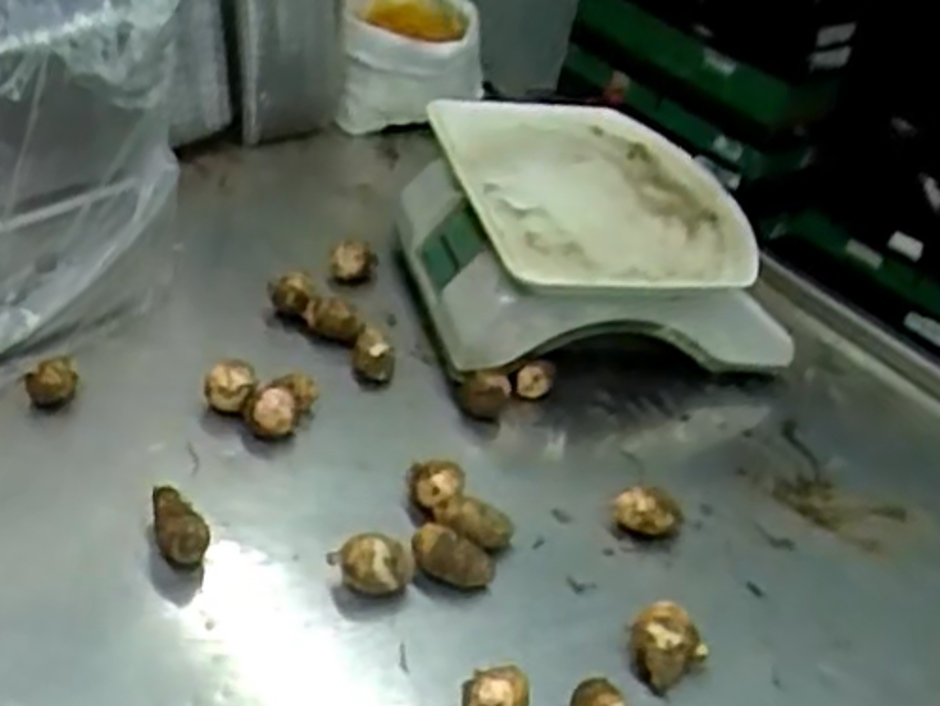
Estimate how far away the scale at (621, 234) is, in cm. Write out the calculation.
Endpoints: (398, 234), (754, 234)
Physical size ≈ 30.6 cm
Apparent size = 754 - 398 = 356 px
Focal length ≈ 1160 px
Distance from the camera = focal length × physical size / apparent size = 1160 × 30.6 / 356 = 99.7 cm
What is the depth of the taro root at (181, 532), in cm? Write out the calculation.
Endpoints: (176, 489), (177, 568)
Physical size ≈ 5.2 cm
Apparent size = √((177 - 176)² + (568 - 489)²) = 79 px
Distance from the camera = focal length × physical size / apparent size = 1160 × 5.2 / 79 = 76.4 cm
